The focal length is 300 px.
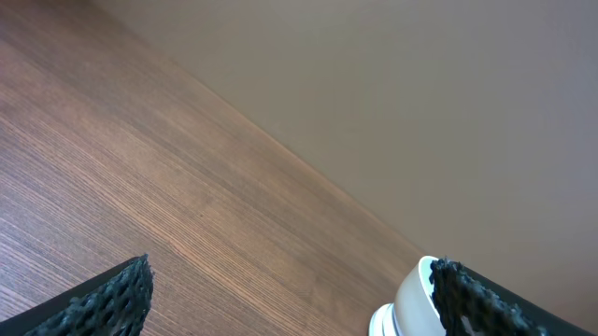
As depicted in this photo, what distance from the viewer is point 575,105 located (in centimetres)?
51.7

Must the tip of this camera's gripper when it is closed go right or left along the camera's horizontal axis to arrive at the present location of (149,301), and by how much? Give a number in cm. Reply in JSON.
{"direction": "left", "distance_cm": 4.8}

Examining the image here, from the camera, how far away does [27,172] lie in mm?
252

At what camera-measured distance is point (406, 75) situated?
542 millimetres

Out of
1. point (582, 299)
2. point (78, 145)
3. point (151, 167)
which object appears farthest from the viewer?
point (582, 299)

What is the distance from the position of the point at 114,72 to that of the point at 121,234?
293 mm

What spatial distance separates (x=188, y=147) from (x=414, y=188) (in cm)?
44.1

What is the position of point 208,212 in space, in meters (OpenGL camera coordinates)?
(-0.105, -0.050, -0.349)

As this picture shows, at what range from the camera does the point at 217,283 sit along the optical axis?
0.286 meters

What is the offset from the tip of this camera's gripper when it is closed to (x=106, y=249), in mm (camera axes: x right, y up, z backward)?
(-157, -32, -149)

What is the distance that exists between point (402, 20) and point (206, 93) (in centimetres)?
37.5

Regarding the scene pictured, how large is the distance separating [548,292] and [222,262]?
738 mm

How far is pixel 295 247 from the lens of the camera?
0.399 m

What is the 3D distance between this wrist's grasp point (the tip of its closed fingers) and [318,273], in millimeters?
310

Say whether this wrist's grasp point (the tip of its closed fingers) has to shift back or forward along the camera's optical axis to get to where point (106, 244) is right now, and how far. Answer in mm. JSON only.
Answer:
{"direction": "forward", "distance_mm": 153}

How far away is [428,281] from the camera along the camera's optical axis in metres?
0.329

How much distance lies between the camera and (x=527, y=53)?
500 mm

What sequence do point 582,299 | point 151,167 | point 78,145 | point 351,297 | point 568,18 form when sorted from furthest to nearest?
point 582,299 → point 568,18 → point 351,297 → point 151,167 → point 78,145

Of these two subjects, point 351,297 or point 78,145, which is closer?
point 78,145

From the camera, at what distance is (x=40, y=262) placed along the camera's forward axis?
0.209 metres

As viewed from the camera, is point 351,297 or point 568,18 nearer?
point 351,297

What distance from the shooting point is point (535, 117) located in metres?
0.534

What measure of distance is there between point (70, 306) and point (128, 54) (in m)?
0.551

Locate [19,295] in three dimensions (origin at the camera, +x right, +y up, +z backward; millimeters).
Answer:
(-177, -80, -190)

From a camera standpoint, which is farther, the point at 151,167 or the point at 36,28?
the point at 36,28

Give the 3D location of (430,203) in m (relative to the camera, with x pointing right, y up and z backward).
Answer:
(0.269, -0.072, -0.625)
